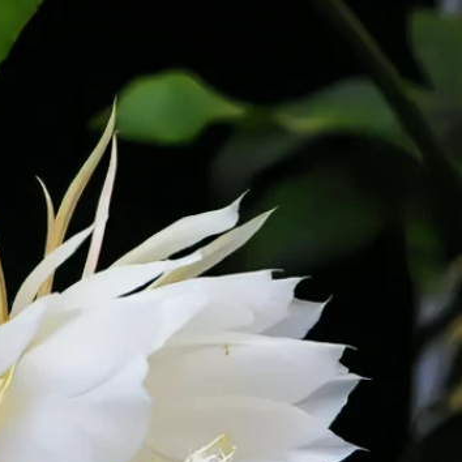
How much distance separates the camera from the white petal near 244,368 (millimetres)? ~303 mm
